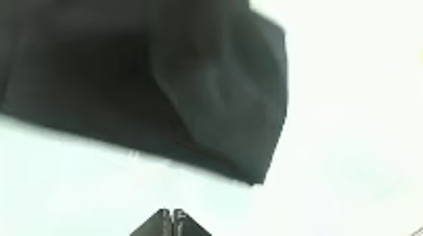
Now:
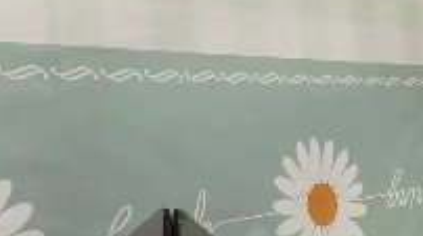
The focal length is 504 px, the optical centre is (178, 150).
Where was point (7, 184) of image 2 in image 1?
out of view
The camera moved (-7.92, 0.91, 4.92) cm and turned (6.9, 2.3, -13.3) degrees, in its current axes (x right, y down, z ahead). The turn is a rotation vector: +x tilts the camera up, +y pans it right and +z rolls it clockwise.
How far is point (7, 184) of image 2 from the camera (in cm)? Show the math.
Match in image 1: out of view, so can't triangulate
Depth by eye ≈ 30.2 cm
